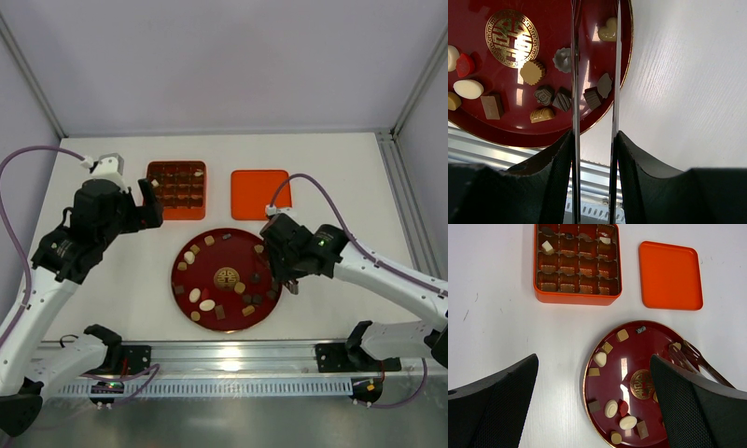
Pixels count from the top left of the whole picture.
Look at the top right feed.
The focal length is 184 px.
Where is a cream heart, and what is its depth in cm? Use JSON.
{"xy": [609, 29], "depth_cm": 21.0}
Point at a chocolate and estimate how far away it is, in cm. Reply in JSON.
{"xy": [592, 98], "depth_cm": 24.2}
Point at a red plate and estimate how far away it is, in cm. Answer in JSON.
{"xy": [588, 55], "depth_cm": 23.3}
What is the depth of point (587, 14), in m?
0.21
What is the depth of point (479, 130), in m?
0.27
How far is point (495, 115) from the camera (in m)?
0.26
